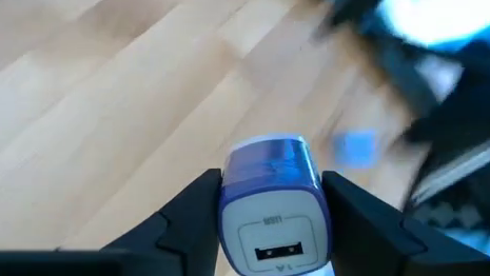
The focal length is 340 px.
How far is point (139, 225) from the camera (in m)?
0.07
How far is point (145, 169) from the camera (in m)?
0.33
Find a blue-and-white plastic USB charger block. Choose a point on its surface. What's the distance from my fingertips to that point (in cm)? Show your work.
Where the fingertips would meet: at (268, 185), depth: about 11.0 cm
Blue-and-white plastic USB charger block: at (274, 217), depth: about 8.5 cm
Ahead = object depth - fingertip depth = 8.5 - 11.0 = -2.5 cm
Right of the fingertips: about -0.1 cm
Down from the fingertips: about 0.4 cm
Straight-line distance = sqrt(ahead^2 + right^2 + down^2) = sqrt((-2.5)^2 + (-0.1)^2 + 0.4^2) = 2.5 cm
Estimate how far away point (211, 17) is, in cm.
39.6
